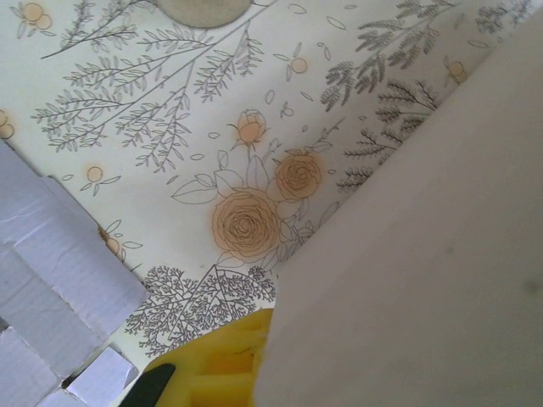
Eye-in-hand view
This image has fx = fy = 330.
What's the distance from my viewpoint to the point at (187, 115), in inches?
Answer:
7.4
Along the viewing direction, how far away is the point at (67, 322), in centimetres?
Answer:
17.1
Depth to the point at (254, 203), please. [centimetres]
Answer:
19.2
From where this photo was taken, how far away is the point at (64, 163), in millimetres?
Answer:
182
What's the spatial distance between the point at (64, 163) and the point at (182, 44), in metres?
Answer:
0.094
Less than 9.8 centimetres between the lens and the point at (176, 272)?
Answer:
no
